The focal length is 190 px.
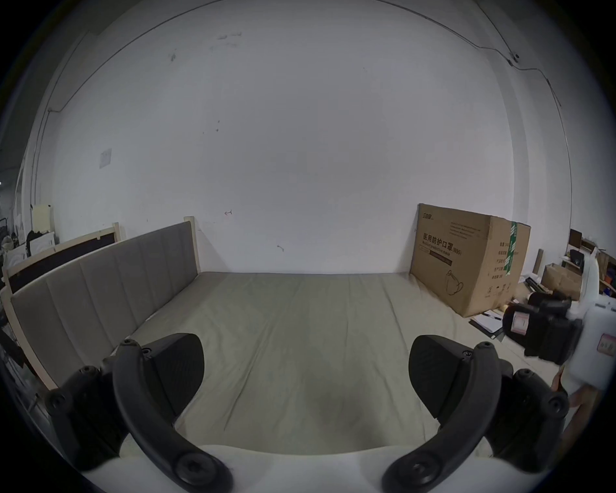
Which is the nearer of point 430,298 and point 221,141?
point 430,298

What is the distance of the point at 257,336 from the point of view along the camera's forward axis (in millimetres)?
610

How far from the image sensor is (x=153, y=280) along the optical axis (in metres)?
0.668

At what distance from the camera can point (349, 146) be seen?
1.015 m

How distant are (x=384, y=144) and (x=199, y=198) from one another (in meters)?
1.257

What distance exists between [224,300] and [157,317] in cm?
34.6

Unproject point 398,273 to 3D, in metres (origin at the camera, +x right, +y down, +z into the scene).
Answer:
(0.638, 0.194, 1.205)

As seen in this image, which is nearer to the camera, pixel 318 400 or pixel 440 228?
pixel 318 400

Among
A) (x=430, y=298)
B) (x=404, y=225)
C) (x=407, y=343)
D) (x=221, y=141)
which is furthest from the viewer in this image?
(x=404, y=225)

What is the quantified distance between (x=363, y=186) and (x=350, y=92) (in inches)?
25.76

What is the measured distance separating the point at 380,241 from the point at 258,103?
1.206 m

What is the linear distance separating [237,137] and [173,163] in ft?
1.656

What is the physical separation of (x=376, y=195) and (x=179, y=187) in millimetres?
1320

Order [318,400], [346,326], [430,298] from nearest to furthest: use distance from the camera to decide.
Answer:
[318,400]
[346,326]
[430,298]

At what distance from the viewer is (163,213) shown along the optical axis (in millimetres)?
1065

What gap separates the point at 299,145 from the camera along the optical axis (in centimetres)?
100.7

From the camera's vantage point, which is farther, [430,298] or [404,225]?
[404,225]

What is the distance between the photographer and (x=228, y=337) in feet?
1.920

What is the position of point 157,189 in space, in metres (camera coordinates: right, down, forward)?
(-1.093, -0.416, 1.018)

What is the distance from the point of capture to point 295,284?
1.031 m

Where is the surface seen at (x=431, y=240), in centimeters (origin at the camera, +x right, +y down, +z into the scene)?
(77.1, -3.7, 99.0)

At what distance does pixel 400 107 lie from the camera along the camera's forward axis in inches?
36.87

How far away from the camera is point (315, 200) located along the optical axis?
1096mm
